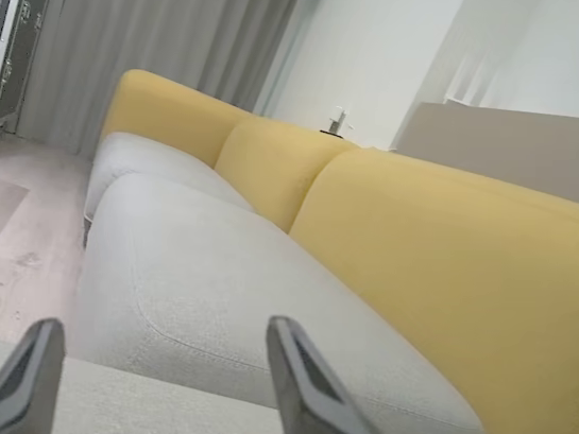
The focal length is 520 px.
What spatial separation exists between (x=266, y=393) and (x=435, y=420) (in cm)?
25.2

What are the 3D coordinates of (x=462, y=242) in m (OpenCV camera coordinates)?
(0.312, 0.052, 1.065)

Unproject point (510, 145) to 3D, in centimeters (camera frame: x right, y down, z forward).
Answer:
(55.7, -17.6, 155.1)

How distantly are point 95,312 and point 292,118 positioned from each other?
240.5 cm

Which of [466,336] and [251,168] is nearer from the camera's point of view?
[466,336]

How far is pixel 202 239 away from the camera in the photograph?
3.178 feet

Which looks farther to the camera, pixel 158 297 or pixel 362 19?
pixel 362 19

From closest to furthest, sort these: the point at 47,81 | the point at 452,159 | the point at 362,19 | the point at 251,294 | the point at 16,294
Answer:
the point at 251,294, the point at 16,294, the point at 452,159, the point at 362,19, the point at 47,81

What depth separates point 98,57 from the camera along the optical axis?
3.330 m

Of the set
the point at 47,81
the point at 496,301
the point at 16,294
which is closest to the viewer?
the point at 496,301

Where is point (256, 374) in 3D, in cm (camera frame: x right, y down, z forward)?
(-3.7, 18.5, 60.8)

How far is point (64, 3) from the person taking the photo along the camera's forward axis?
3.189 meters

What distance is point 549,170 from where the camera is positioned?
1.406 meters

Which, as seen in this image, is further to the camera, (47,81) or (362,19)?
(47,81)

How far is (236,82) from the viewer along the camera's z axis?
145.42 inches

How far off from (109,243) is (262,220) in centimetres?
68.2

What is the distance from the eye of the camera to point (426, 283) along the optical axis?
1.092 m

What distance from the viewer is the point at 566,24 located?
1.933 metres

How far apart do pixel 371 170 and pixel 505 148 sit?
1.162 ft

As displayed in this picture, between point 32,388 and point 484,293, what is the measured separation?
969mm

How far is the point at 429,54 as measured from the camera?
2.035 m

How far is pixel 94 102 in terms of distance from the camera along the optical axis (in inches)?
132.95

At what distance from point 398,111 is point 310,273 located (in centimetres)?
113.0
